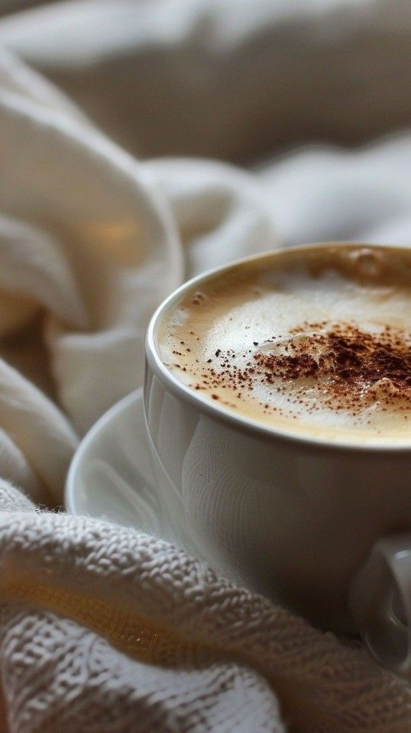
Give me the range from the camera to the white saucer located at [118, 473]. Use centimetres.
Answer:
About 40.6 cm.
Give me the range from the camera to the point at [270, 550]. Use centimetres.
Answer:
About 33.4 cm.
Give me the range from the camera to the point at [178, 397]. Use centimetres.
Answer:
About 34.1 cm.
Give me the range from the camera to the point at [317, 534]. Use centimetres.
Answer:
About 32.5 cm.
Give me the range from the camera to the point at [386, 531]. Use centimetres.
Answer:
About 32.1 cm.
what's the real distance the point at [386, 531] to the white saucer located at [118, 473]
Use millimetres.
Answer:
About 112 mm.
